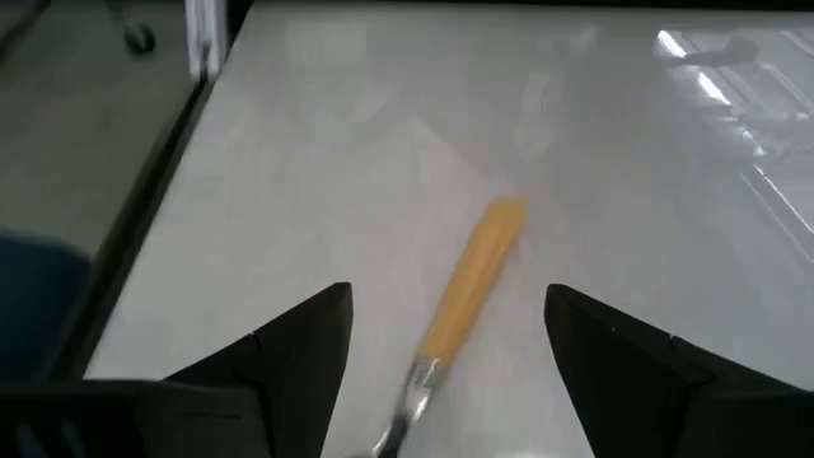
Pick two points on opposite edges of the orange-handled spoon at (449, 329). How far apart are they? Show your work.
Actual size ≈ 1.6 cm
Endpoints: (432, 321), (467, 338)
Size in pixels = √((467 − 432)² + (338 − 321)²) = 39 px
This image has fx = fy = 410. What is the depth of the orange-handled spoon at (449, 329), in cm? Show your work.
Distance from the camera = focal length × actual size / size in pixels = 410 × 1.6 / 39 = 16.8 cm
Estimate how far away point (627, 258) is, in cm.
20.3
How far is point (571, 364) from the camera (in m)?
0.09
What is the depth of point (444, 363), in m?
0.16
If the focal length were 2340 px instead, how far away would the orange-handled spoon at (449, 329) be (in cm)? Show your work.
Distance from the camera = focal length × actual size / size in pixels = 2340 × 1.6 / 39 = 96.0 cm
